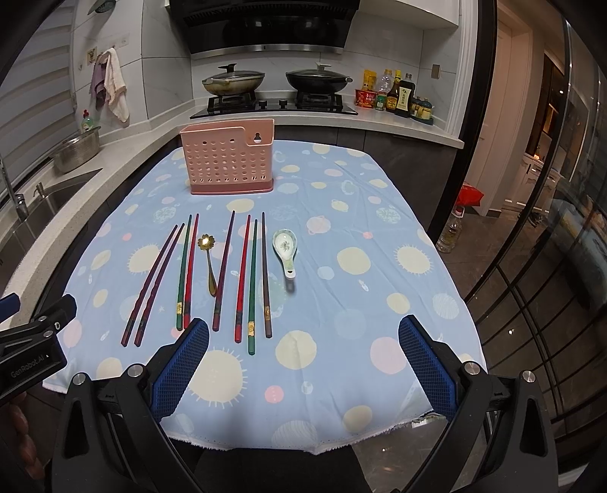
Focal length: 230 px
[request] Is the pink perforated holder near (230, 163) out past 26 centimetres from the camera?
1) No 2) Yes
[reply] 2
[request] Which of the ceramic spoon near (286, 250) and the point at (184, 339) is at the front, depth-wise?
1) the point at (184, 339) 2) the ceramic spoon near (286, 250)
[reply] 1
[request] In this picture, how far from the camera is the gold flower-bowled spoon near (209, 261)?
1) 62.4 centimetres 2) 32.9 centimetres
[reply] 2
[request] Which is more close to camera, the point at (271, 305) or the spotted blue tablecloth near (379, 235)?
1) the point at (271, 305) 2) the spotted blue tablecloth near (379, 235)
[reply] 1
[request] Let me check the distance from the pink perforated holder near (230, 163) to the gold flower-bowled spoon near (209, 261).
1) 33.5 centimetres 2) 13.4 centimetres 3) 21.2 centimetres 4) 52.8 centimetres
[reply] 3
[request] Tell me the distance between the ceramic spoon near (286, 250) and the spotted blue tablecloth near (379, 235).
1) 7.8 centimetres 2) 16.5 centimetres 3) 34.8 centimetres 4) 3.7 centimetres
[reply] 2
